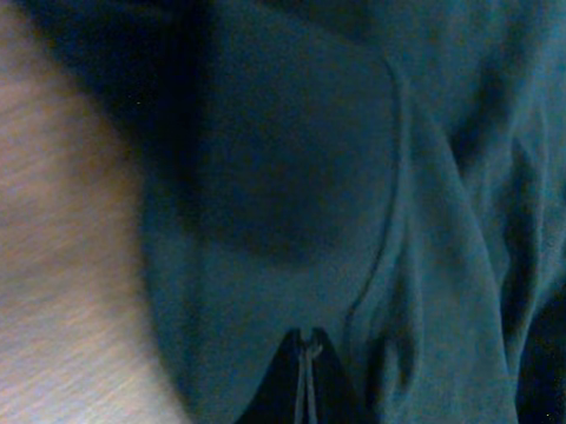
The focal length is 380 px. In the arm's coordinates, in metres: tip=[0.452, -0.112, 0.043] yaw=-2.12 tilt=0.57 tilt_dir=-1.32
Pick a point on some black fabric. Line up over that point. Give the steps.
Black fabric: at (412, 152)
Spot straight below the gripper: (256, 301)
Error right in the image ≈ 0.060 m
Error up in the image ≈ 0.055 m
Image right, in the arm's axes = (cos(yaw), sin(yaw)) = (cos(-2.12), sin(-2.12)) = (-0.522, -0.853)
Image up, in the arm's axes = (-sin(yaw), cos(yaw)) = (0.853, -0.522)
Move = error right × image right + error up × image up = 0.060 × (-0.522, -0.853) + 0.055 × (0.853, -0.522) = (0.016, -0.080) m
Target = tip + move = (0.452, -0.112) + (0.016, -0.080) = (0.468, -0.192) m
Distance to move = √(0.016² + (-0.080)²) = 0.082 m
Already lined up (within 0.02 m)? 0.082 ≥ 0.02, so no
